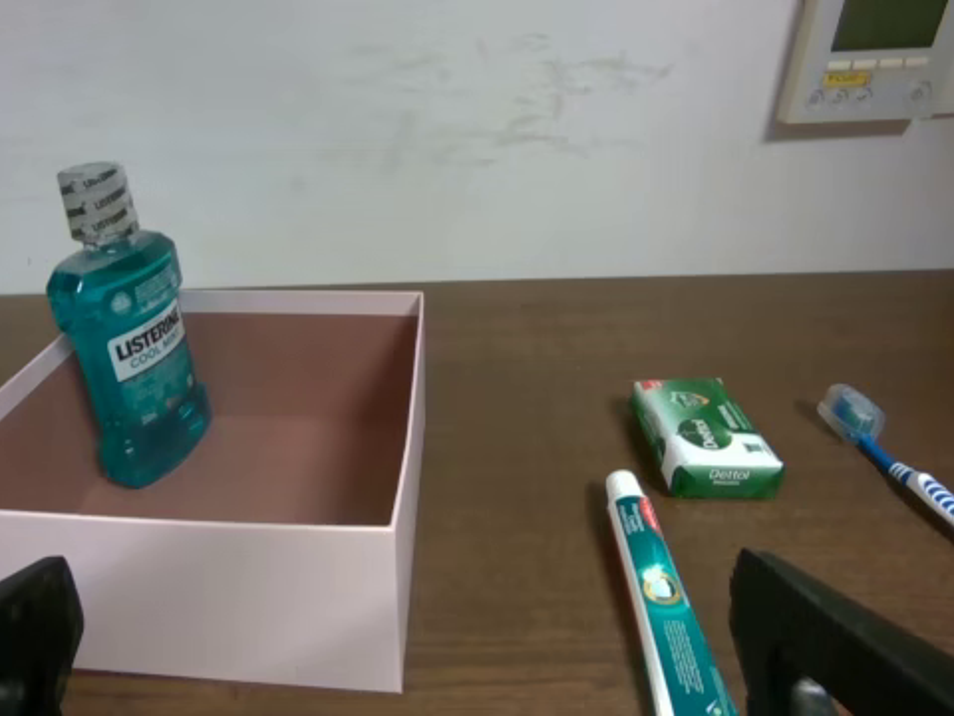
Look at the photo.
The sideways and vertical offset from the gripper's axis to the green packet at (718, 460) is 7 in right and 5 in down.
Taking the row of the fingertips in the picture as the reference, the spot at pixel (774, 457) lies above it.
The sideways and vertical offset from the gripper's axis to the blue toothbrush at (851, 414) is 11 in right and 5 in down.
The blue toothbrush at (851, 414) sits 15 in from the camera.
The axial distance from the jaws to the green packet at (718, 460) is 8 in.
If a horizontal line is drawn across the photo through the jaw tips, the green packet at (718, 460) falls above it.
